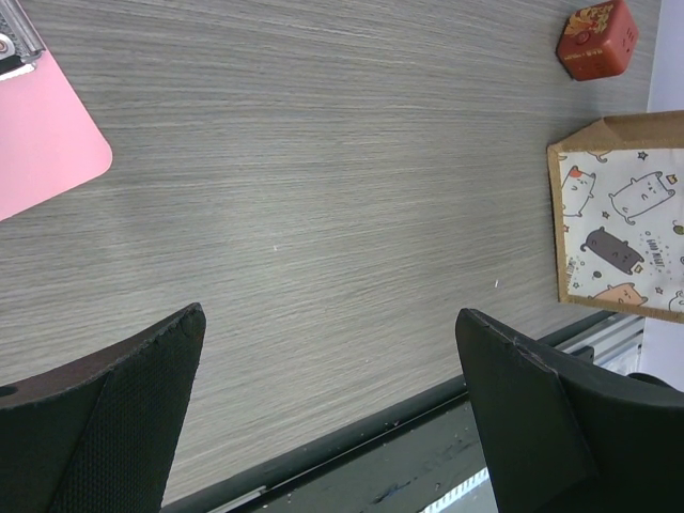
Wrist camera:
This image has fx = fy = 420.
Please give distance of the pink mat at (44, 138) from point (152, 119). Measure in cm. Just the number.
5.7
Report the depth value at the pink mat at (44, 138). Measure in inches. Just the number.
8.7
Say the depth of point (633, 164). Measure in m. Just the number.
0.437
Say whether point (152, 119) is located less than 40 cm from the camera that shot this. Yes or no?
Yes
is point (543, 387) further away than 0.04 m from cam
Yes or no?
Yes
